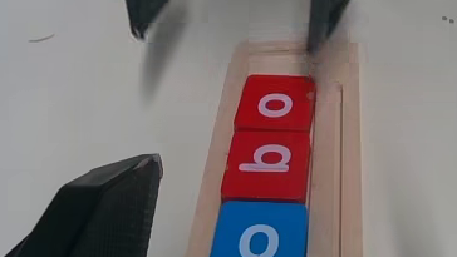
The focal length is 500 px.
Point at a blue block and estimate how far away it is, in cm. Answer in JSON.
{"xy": [261, 236], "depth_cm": 16.3}
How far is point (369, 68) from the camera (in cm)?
22.9
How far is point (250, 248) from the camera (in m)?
0.161
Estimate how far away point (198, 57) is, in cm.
24.8
